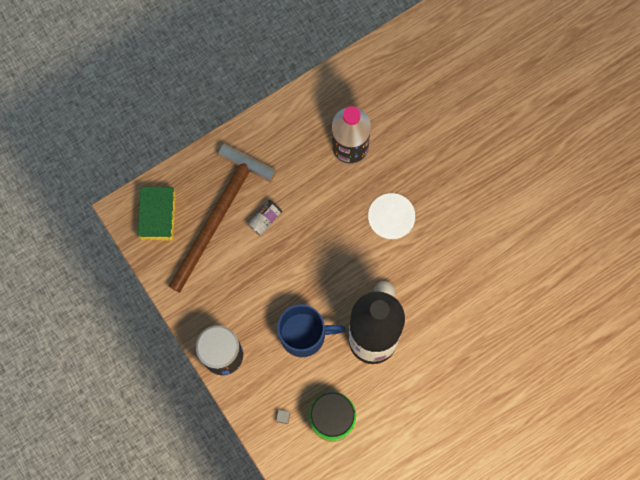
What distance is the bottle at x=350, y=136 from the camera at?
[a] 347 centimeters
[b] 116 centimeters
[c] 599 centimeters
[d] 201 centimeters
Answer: [d] 201 centimeters
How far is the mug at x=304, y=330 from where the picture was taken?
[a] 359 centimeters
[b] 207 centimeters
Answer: [b] 207 centimeters
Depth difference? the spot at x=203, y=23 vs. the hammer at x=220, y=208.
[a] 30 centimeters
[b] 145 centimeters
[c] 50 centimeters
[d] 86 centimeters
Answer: [d] 86 centimeters
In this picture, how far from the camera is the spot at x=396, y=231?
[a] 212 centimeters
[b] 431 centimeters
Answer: [a] 212 centimeters
